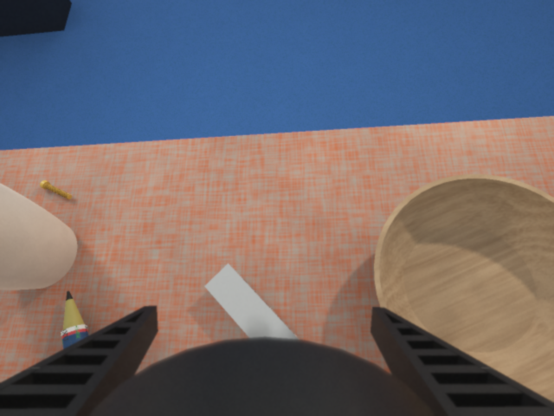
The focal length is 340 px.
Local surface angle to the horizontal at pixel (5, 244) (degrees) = 88
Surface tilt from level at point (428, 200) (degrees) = 61
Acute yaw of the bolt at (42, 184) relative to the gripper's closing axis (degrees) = 26
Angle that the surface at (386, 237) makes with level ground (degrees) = 66
